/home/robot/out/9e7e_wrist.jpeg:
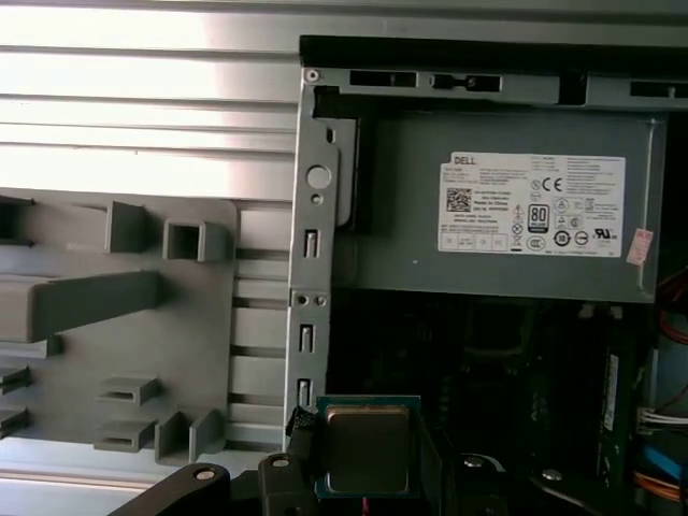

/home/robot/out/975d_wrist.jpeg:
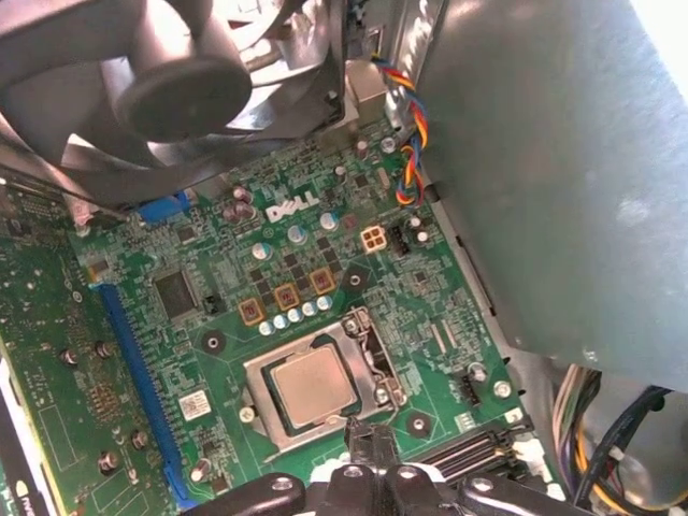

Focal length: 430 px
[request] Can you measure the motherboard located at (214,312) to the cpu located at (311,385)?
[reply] Roughly 2.3 in in a straight line.
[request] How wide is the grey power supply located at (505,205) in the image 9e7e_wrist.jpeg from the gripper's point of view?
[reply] Around 3.1 in across.
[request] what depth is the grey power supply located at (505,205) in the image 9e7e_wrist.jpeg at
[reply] Close to 7.1 in.
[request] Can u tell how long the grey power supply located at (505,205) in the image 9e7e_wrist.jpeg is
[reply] It's about 4.8 in long.
